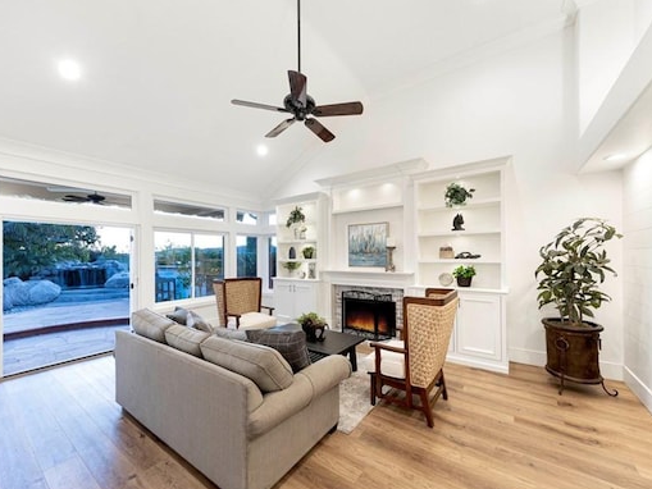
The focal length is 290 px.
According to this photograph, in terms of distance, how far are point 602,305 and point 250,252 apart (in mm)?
6291

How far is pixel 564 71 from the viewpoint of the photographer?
3.50 metres

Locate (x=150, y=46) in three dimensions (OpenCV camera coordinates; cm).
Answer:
(-194, -219, 328)

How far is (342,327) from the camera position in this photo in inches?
200

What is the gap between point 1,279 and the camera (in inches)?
139

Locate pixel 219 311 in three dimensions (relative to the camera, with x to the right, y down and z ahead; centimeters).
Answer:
(-183, 118, 502)

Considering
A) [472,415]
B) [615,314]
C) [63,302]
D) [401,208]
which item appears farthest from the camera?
[63,302]

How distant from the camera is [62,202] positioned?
405 cm

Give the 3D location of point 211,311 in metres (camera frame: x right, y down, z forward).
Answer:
(-2.37, 1.42, 6.05)

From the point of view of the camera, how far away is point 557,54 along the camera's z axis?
11.6 feet

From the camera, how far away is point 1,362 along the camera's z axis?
3496 mm

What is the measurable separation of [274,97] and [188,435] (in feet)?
14.3

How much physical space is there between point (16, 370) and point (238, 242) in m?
3.88

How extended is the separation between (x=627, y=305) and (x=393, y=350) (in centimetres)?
283

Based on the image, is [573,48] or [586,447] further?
[573,48]

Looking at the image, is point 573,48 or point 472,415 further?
point 573,48

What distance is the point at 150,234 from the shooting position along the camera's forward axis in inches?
195

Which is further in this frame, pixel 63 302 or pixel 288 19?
pixel 63 302

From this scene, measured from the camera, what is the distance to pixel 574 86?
3.42 metres

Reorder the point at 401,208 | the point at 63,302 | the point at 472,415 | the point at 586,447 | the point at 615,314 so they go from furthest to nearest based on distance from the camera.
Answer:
the point at 63,302 → the point at 401,208 → the point at 615,314 → the point at 472,415 → the point at 586,447

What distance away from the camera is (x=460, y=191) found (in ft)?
12.6

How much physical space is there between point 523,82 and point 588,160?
1.51m

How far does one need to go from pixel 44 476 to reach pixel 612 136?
4.96 metres
